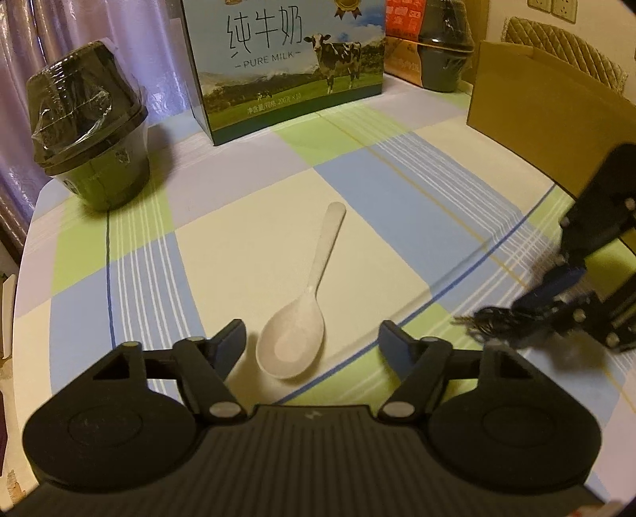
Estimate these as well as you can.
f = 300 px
- Compute the norm of the vector from the cardboard box at pixel x=545, y=103 to the wrapped dark cup at pixel x=92, y=135.
- 45.7 cm
- Of the cardboard box at pixel x=545, y=103 and the wrapped dark cup at pixel x=92, y=135, which lies nearer to the camera?
- The wrapped dark cup
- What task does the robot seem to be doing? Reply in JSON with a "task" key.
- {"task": "probably reaching to pick up the white spoon from the table"}
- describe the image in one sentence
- A black gripper faces a white spoon on a pastel plaid tablecloth, with a pure milk box, dark-topped cups, a brown cardboard box and another black robotic-looking part around it.
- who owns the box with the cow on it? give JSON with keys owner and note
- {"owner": null, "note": "can't tell who owns it from the photo"}
- Please tell me the depth of the milk carton at pixel x=284, y=64 as seen from the camera.
- 29.6 cm
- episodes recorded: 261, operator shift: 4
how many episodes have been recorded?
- 261 episodes have been recorded.
